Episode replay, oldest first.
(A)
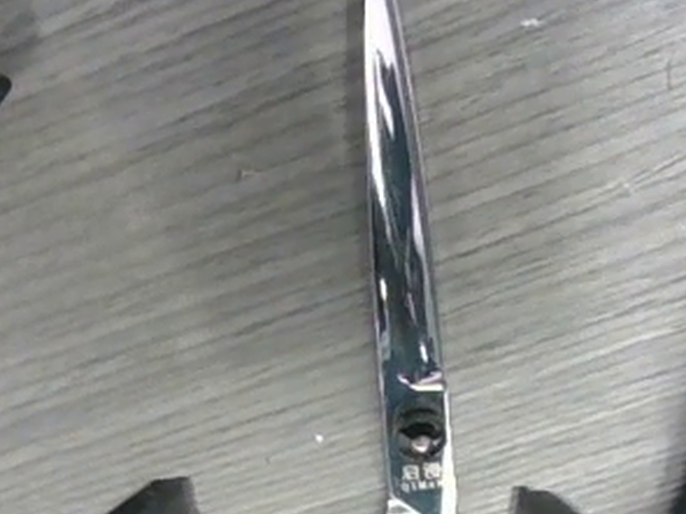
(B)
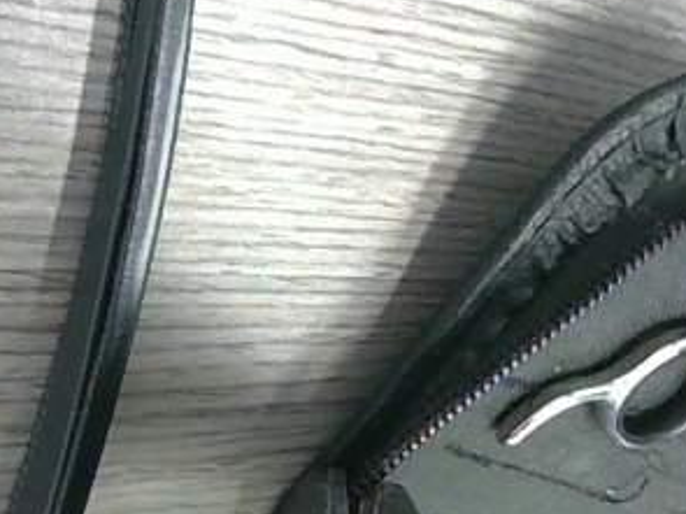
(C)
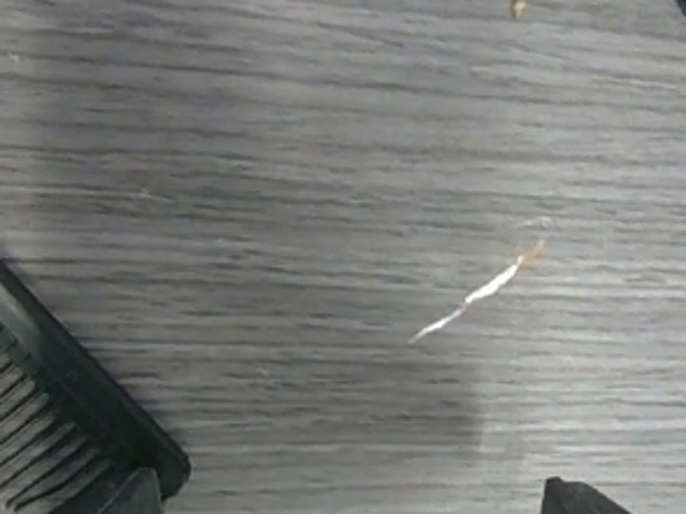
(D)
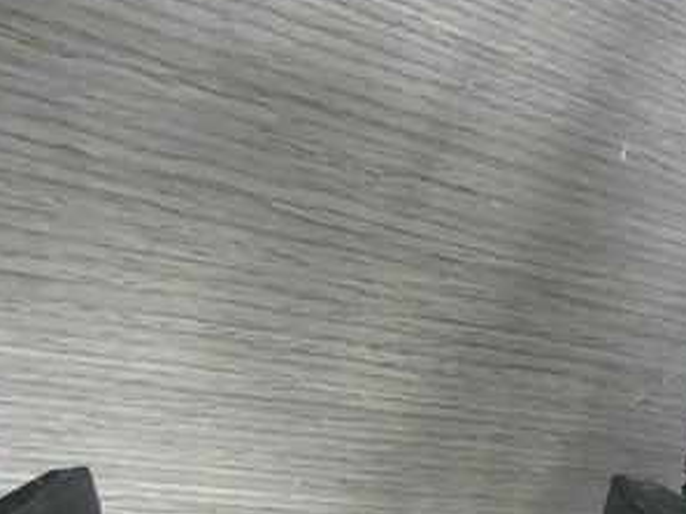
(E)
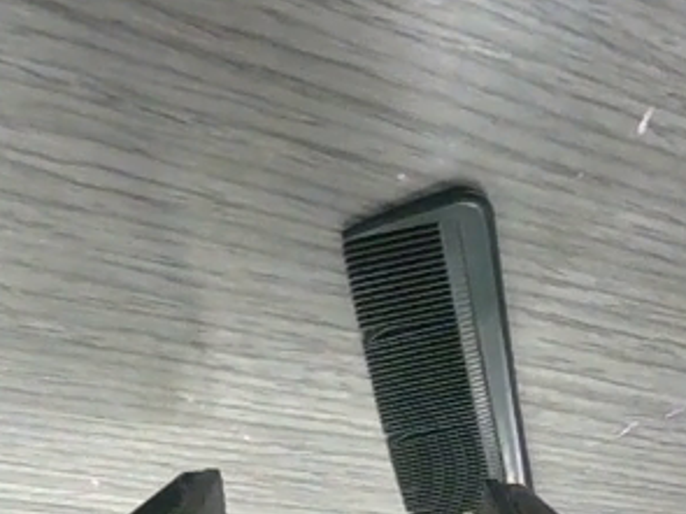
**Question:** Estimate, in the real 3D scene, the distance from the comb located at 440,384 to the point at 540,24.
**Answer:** 63 mm

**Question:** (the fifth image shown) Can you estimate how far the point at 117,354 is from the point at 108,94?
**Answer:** 44 mm

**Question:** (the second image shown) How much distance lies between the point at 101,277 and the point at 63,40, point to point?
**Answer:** 26 mm

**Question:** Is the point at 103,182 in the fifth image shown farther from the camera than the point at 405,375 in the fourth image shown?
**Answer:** No

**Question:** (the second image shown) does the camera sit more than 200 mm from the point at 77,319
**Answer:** No

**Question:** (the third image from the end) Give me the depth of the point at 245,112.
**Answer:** 146 mm

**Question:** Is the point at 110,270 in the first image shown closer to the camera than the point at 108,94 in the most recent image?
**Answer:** No

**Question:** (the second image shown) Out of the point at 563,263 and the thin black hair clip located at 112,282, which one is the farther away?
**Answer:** The point at 563,263

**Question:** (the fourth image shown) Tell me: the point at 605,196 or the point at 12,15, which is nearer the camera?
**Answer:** The point at 12,15

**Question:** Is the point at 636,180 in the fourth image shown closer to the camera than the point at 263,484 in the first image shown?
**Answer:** No

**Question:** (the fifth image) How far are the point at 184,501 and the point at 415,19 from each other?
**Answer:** 66 mm

